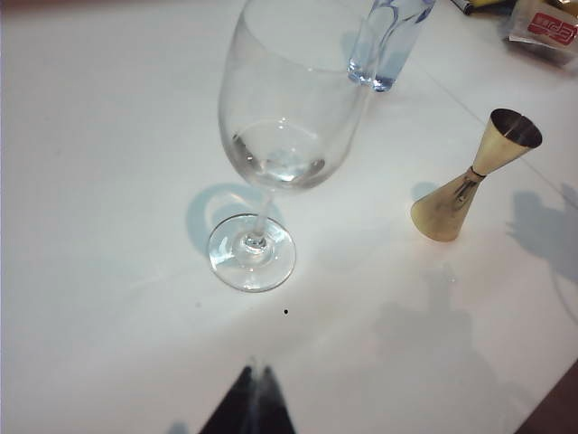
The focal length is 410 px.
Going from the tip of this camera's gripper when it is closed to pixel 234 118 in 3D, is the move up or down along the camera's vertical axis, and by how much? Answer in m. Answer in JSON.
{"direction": "up", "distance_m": 0.086}

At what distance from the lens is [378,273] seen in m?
0.36

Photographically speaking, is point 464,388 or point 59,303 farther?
point 464,388

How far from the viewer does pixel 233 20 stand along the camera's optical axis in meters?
0.53

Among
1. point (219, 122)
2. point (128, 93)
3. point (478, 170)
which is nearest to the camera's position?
point (219, 122)

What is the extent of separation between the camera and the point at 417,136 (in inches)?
19.03

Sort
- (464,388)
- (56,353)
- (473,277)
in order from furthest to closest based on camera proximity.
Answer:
(473,277), (464,388), (56,353)

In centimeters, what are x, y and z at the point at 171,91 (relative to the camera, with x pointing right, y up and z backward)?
(-13.1, 13.2, -43.0)

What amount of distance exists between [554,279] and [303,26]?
0.35 m

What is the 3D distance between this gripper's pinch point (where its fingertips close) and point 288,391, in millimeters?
209

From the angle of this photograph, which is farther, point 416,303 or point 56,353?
point 416,303

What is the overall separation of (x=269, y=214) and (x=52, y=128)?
0.682 feet

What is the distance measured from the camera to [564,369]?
0.35m

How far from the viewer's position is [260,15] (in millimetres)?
186

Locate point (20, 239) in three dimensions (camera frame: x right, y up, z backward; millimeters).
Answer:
(-204, -16, -305)

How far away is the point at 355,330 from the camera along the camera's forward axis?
0.33m

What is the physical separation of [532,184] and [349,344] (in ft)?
1.03

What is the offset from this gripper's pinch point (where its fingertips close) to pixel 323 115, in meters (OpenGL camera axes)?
(0.022, 0.085, -0.091)

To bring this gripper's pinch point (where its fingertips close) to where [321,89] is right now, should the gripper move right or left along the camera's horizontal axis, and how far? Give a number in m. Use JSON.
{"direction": "right", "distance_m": 0.020}

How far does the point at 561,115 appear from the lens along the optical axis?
58.6cm

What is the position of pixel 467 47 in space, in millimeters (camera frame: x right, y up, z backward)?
(263, 263, -635)

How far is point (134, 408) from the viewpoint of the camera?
0.853ft

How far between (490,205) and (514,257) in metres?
0.06

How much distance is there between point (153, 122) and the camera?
40.0 centimetres

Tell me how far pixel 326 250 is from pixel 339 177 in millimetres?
91

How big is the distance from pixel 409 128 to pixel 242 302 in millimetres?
299

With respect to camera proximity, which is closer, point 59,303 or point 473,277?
point 59,303
